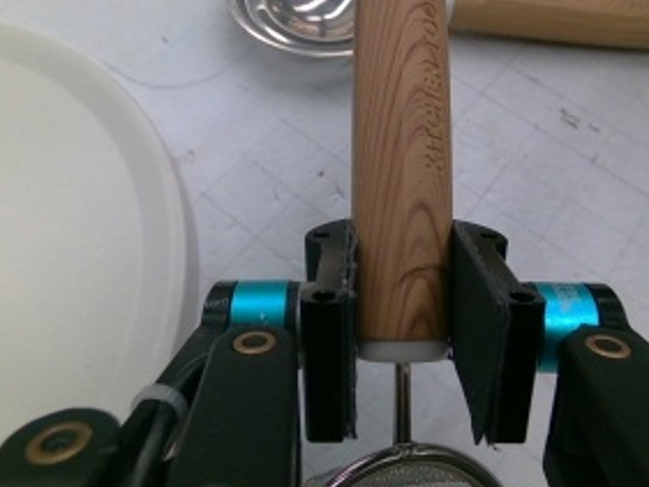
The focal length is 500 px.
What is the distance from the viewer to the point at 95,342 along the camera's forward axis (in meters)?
0.132

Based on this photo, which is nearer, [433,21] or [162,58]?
[433,21]

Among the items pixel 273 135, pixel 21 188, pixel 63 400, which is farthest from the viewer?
pixel 273 135

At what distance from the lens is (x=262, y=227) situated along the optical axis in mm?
159

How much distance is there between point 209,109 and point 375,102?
10.8 centimetres

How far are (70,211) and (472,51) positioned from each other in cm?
15.4

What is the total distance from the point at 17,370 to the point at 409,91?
0.117 m

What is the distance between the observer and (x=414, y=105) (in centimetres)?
8.5

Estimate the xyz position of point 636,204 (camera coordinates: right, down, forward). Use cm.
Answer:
(10.7, -1.3, 16.4)

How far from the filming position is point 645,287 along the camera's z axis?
0.151 m

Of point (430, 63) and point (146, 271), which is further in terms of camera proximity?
point (146, 271)

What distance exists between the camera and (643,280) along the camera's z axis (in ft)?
0.500

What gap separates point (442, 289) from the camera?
0.083 meters

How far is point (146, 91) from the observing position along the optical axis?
0.597ft

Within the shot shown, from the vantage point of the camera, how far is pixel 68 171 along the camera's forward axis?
0.507 ft

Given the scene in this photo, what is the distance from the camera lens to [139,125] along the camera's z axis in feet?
0.533

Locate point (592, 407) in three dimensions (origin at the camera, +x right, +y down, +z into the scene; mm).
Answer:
(32, 20, 59)

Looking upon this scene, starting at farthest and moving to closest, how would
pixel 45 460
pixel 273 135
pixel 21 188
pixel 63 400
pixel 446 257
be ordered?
pixel 273 135
pixel 21 188
pixel 63 400
pixel 446 257
pixel 45 460

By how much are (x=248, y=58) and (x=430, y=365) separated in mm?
130

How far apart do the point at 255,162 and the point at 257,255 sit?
34 mm

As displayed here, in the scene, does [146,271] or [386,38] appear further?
[146,271]

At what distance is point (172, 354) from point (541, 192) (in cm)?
12.7

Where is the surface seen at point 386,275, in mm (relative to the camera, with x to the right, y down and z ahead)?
(10, 5, 82)
